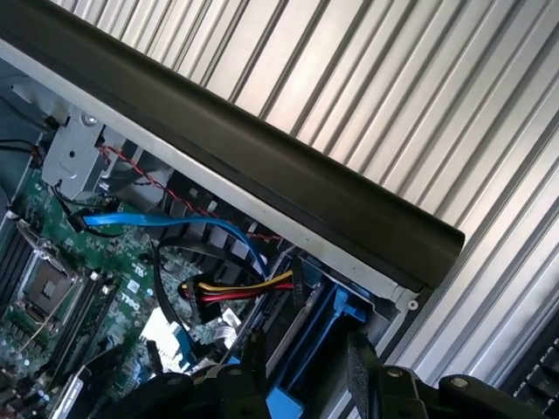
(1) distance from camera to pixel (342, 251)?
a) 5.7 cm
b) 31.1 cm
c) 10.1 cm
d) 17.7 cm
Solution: d)
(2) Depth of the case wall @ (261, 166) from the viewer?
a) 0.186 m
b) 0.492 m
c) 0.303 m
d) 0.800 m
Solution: a)
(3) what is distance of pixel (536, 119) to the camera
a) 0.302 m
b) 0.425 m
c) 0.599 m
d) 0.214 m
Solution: a)
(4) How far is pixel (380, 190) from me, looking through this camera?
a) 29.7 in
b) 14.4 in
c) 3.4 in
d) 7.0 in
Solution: d)
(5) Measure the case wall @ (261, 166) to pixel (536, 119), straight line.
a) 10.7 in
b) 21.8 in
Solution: a)
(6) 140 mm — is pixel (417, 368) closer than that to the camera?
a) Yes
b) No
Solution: b)
